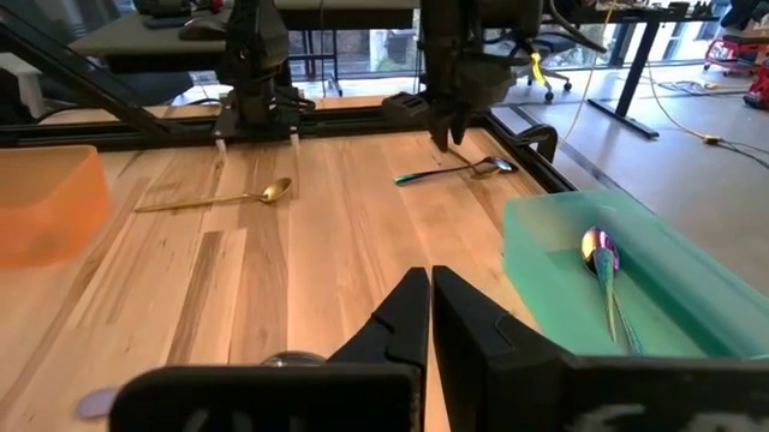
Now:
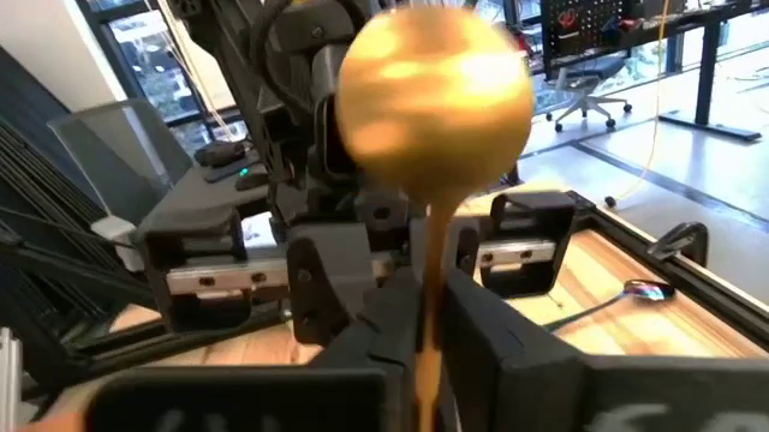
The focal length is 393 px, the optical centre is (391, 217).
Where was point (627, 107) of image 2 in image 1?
[568, 86]
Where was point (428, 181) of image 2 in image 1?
moved
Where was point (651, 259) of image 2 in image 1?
[512, 145]
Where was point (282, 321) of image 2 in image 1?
[212, 143]
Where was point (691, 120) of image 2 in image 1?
[613, 110]
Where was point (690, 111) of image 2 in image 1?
[614, 102]
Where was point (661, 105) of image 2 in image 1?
[590, 89]
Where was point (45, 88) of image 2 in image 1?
out of view
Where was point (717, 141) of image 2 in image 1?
[627, 132]
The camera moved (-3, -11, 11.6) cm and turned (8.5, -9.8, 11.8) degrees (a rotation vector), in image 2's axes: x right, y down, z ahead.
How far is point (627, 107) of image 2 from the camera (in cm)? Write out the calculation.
Match in image 1: (568, 86)
Lens distortion: small
Without the rotation = (568, 86) rotated by (-8.5, 9.8, -11.8) degrees = (618, 98)
Shift in x = 618 - 627 = -9 px, too small to triangulate
Depth ≈ 330.4 cm
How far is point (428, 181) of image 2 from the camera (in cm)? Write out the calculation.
Match in image 1: it moved, so can't triangulate
Depth ≈ 7.3 cm
